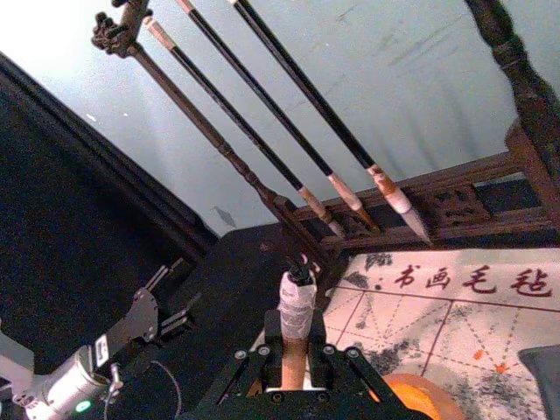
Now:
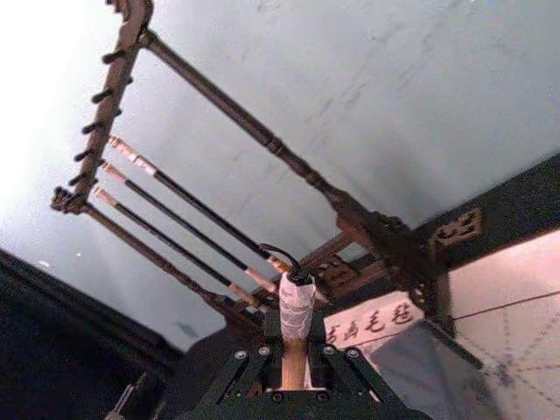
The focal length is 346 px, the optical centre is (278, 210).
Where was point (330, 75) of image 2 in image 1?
out of view
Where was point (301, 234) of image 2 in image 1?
[394, 144]
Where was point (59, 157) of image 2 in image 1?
out of view
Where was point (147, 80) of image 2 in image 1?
out of view
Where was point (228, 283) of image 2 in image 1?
[299, 186]
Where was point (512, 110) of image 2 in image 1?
out of view
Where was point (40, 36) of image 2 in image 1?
out of view
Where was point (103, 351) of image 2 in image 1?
[142, 218]
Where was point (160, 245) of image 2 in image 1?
[214, 121]
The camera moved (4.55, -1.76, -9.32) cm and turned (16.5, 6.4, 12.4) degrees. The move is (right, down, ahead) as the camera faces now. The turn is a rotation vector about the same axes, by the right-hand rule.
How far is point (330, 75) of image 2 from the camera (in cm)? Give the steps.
In image 1: out of view, so can't triangulate
Estimated depth ≈ 33.0 cm
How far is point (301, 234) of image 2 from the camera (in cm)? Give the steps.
In image 1: (394, 144)
Lens distortion: small
Without the rotation = (394, 144) rotated by (-16.5, -6.4, -12.4) degrees = (345, 226)
Parallax in x = 345 − 301 = 44 px
Pixels from centre = 345 − 278 = 67 px
Depth = (focal length × move right − pixels from centre × move ahead) ÷ parallax = (346 × 4.55 − 67 × (-9.32)) ÷ 44 = (1574.3 − (-624.44)) ÷ 44 = 2198.74 ÷ 44 = 50.0 cm
